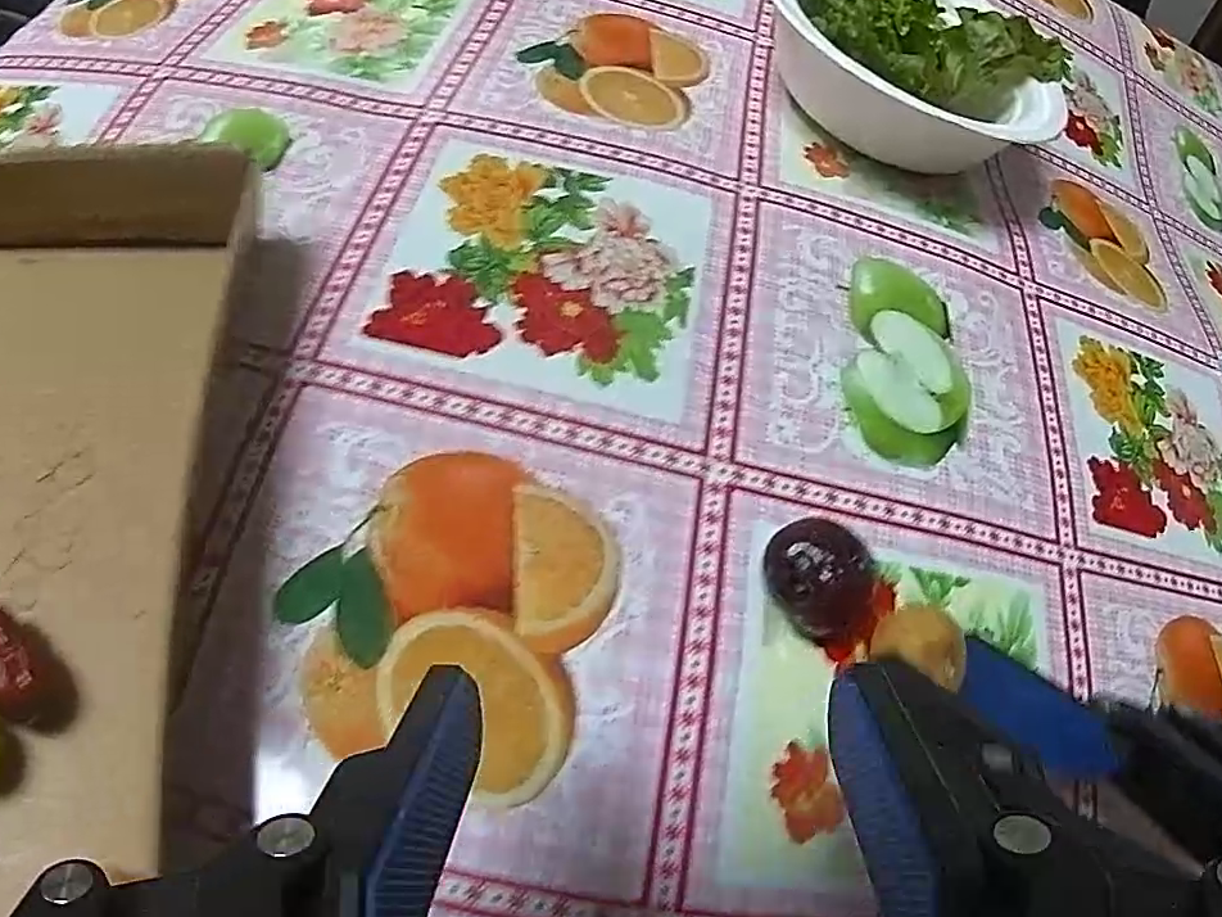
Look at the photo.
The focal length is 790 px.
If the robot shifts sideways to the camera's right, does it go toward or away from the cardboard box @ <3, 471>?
Away from
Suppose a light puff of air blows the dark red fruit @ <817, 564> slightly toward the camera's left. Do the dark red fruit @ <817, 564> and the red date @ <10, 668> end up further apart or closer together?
Closer together
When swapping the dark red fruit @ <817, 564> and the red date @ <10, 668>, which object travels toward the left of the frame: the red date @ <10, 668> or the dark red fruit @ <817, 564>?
The dark red fruit
